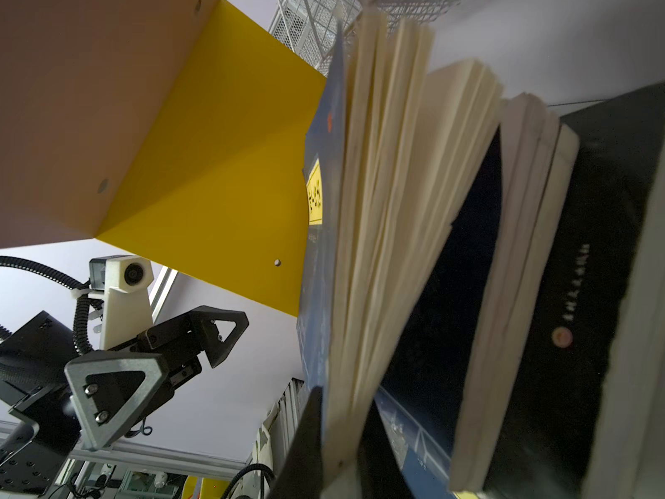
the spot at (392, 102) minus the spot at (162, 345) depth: -24 cm
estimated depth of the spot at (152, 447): 74 cm
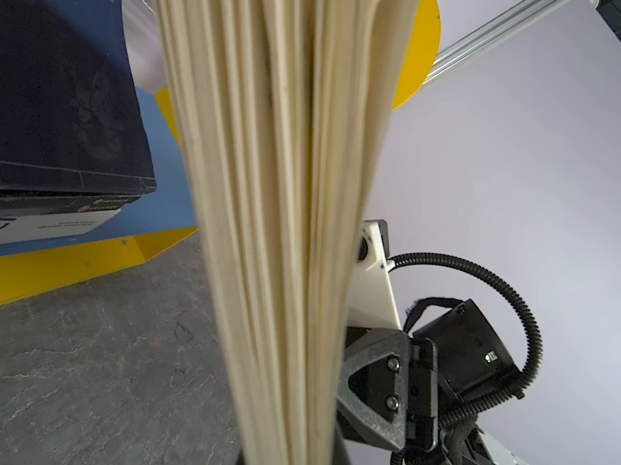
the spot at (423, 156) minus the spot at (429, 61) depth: 38 cm
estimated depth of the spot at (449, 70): 88 cm
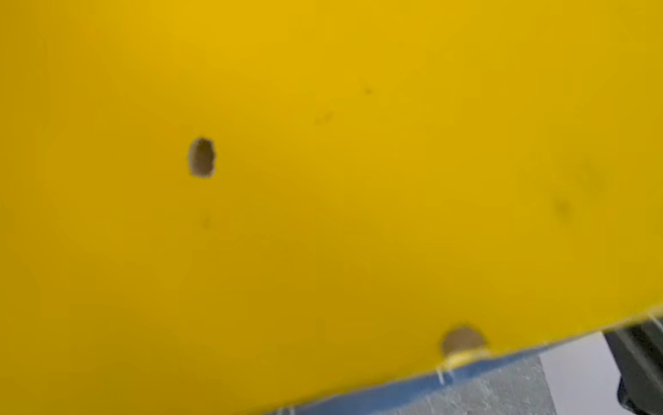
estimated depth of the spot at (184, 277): 9 cm
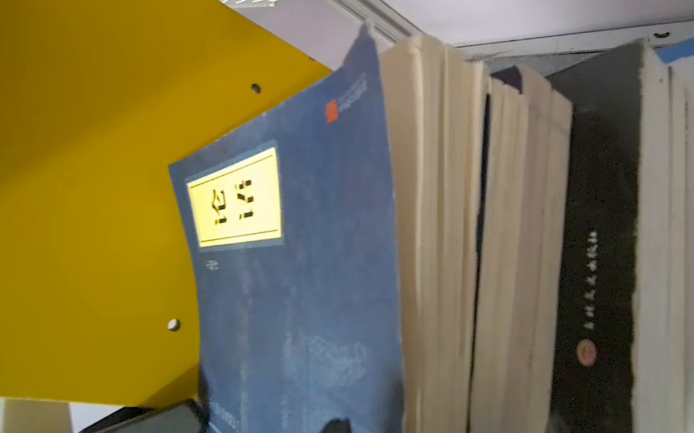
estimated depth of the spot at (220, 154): 22 cm
